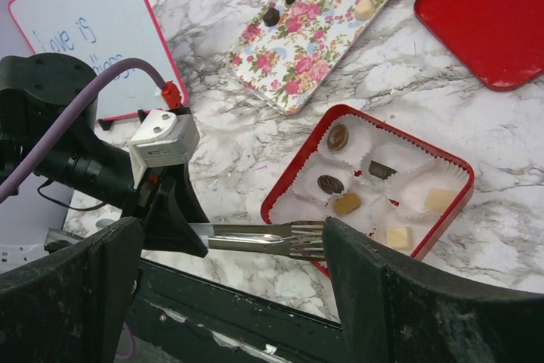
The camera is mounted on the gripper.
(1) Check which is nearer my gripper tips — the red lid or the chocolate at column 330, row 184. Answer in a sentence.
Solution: The chocolate is nearest.
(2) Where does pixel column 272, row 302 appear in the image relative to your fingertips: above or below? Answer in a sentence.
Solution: In the image, pixel column 272, row 302 is below the fingertips.
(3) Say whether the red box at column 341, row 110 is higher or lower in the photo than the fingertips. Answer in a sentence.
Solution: In the photo, the red box at column 341, row 110 appears higher than the fingertips.
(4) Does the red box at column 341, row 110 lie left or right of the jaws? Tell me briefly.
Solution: Should be right.
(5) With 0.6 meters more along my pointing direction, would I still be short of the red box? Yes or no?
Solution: no
